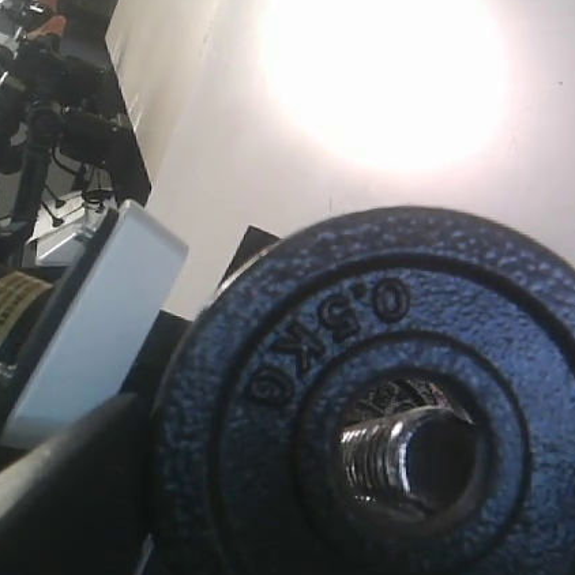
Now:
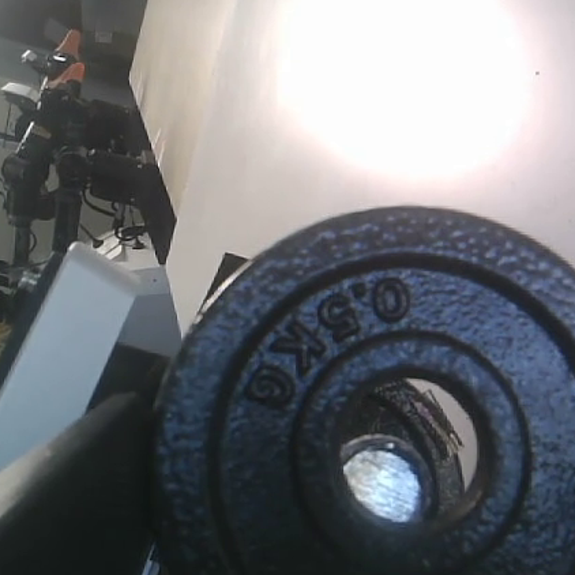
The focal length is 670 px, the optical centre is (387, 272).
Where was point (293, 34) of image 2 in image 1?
[299, 14]
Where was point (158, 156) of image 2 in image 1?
[135, 120]
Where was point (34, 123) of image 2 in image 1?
[8, 73]
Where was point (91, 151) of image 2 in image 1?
[66, 109]
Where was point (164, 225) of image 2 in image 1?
[134, 192]
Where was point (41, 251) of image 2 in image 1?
[3, 206]
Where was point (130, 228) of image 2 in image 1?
[95, 191]
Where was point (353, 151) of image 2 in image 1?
[358, 138]
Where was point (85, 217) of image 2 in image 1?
[51, 175]
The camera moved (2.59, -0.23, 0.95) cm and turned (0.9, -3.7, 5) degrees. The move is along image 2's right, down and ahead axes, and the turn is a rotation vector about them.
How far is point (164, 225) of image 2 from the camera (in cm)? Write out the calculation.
Match in image 1: (134, 192)
Lens distortion: small
Without the rotation = (134, 192) rotated by (-0.9, 3.7, -5) degrees = (177, 224)
Shift in x = 177 - 164 = 13 px
Pixels from centre = 177 - 387 = -210 px
Depth = (focal length * move right - pixels from centre * move ahead) / shift = (670 * 2.59 - (-210) * 0.95) / 13 = (1735.3 - (-199.5)) / 13 = 1934.8 / 13 = 148.8 cm
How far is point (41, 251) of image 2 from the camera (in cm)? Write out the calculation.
Match in image 1: (3, 206)
Lens distortion: small
Without the rotation = (3, 206) rotated by (-0.9, 3.7, -5) degrees = (55, 249)
Shift in x = 55 - 41 = 14 px
Pixels from centre = 55 - 387 = -332 px
Depth = (focal length * move right - pixels from centre * move ahead) / shift = (670 * 2.59 - (-332) * 0.95) / 14 = (1735.3 - (-315.4)) / 14 = 2050.7 / 14 = 146.5 cm
